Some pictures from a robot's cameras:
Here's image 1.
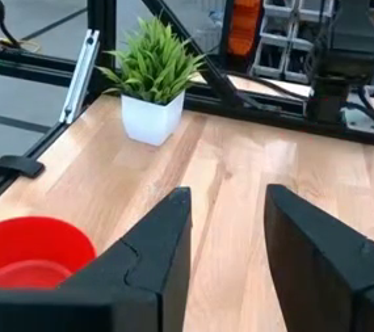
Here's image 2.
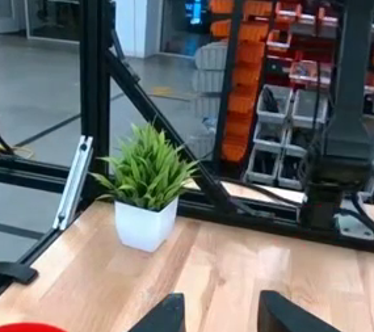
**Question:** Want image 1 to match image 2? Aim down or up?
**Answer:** up

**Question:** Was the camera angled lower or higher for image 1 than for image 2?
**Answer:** lower

